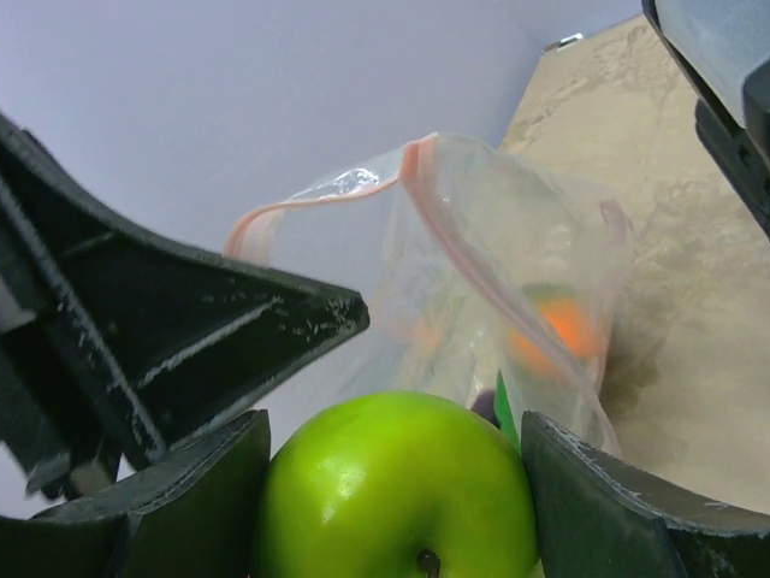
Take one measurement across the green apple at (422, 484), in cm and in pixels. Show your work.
Actual span ≈ 6.3 cm
Edges: (266, 484), (527, 484)
Span in pixels = 527 − 266 = 261 px
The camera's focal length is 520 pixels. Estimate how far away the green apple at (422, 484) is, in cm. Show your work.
Depth = focal length × actual span / span in pixels = 520 × 6.3 / 261 = 12.6 cm
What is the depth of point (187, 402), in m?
0.157
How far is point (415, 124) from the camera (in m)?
0.614
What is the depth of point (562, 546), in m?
0.112
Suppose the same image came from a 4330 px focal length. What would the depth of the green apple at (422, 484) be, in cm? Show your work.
Depth = focal length × actual span / span in pixels = 4330 × 6.3 / 261 = 104.5 cm
